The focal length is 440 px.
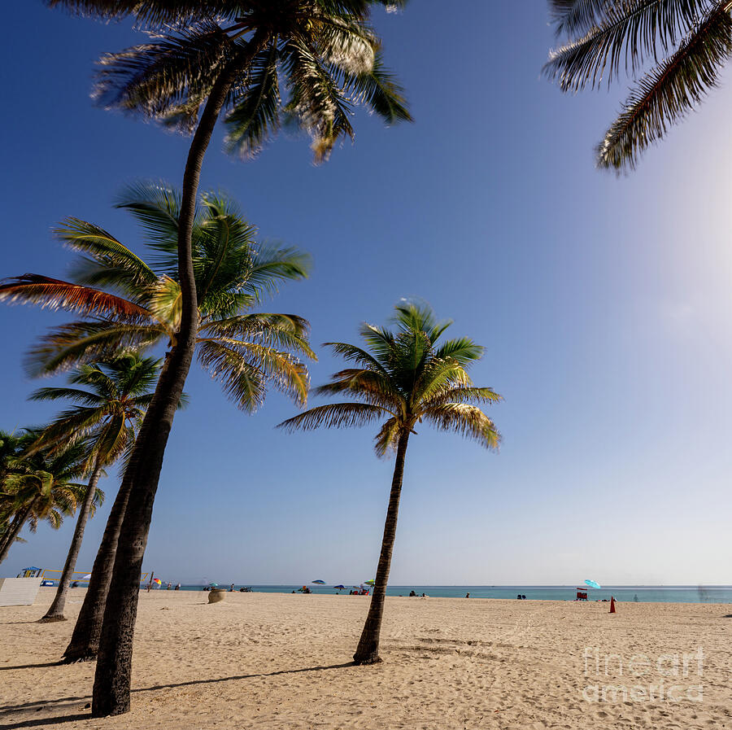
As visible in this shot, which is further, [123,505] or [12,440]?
[12,440]

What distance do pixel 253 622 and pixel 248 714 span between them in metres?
12.4

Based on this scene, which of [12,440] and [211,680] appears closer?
[211,680]

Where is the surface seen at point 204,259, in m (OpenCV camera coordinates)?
(-3.69, -2.41, 10.08)

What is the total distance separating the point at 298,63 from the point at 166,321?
246 inches

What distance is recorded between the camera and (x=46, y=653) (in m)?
10.2

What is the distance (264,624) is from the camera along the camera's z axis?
1683 centimetres

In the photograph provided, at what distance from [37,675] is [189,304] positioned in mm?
7530

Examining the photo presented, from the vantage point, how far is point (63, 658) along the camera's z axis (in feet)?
30.9

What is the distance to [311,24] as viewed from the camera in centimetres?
873

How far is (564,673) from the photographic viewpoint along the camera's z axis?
8945 millimetres

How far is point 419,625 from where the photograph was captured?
17.1 m

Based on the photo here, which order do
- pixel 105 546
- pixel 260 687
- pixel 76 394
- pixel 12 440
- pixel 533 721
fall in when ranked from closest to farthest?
pixel 533 721, pixel 260 687, pixel 105 546, pixel 76 394, pixel 12 440

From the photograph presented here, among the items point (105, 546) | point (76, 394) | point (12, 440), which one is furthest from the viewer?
point (12, 440)

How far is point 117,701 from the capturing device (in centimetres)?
603

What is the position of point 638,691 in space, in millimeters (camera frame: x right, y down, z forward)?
(4867, 5818, 7875)

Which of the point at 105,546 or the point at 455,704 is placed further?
the point at 105,546

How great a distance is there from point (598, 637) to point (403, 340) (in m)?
11.9

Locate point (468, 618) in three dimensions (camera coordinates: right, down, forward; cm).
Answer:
(486, 1200, 2088)

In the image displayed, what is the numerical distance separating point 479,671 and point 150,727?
6.36m

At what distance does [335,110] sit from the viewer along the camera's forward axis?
31.8 ft

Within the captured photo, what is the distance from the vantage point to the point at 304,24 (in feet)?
28.3

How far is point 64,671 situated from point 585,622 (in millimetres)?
19755
